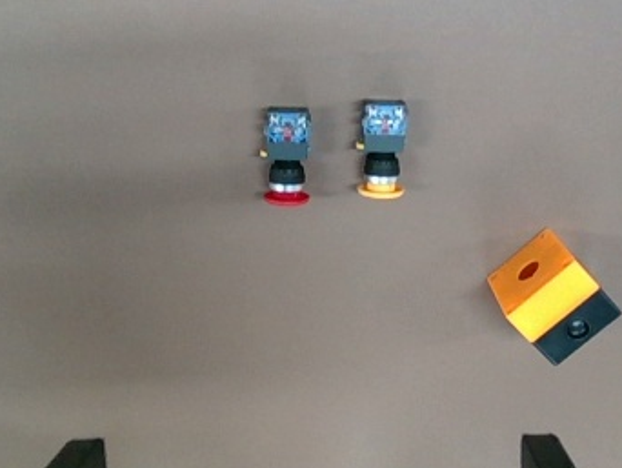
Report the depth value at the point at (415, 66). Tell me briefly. The depth is 560 mm.
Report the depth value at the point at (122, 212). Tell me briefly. The depth is 613 mm.
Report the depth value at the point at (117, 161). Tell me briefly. The depth is 597 mm.
